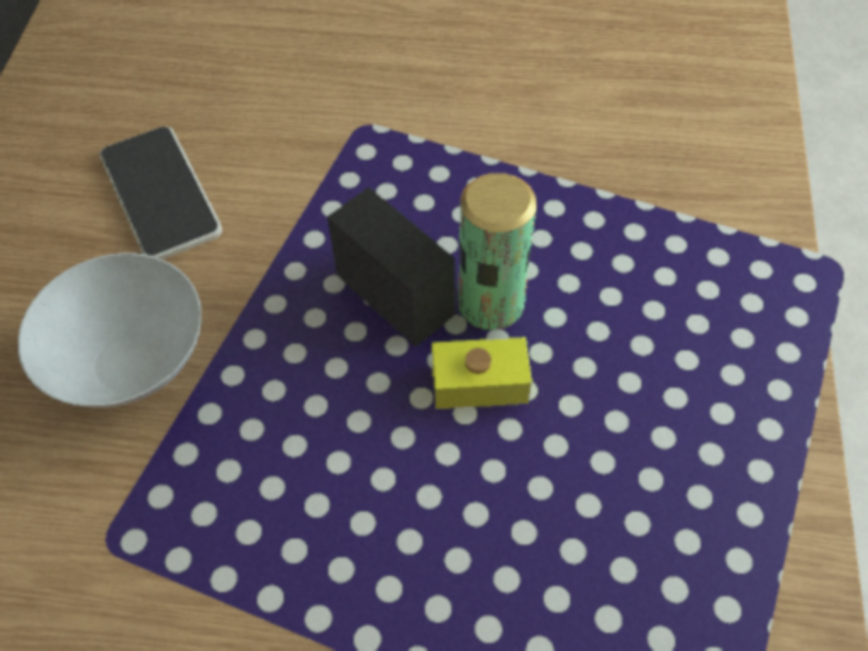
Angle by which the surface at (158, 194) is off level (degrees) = 0
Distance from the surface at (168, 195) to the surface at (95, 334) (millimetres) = 150
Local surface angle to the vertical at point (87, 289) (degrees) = 34
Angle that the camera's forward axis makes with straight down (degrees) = 33
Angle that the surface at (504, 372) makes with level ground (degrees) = 0
